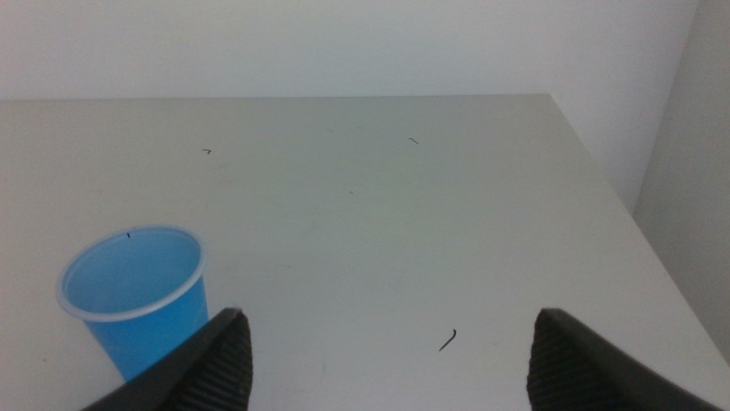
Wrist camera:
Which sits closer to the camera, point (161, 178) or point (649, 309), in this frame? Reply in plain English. Measured from the camera, the closer of point (161, 178) and point (649, 309) is point (649, 309).
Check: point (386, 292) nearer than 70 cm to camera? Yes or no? Yes
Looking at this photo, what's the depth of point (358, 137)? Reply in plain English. Measured from the camera, point (358, 137) is 53.5 cm away.
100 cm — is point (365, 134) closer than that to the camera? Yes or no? Yes
